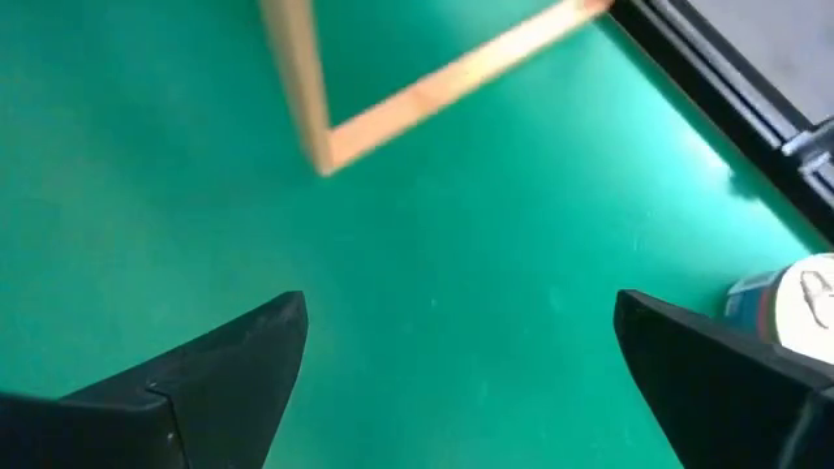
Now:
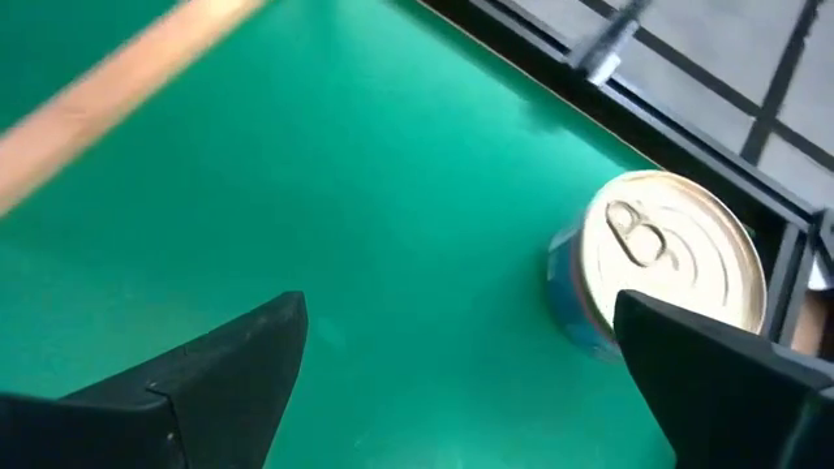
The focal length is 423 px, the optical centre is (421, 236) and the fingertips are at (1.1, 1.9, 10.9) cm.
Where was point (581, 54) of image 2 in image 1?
[796, 147]
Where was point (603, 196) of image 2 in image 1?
[799, 265]
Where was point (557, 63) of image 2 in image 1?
[771, 148]
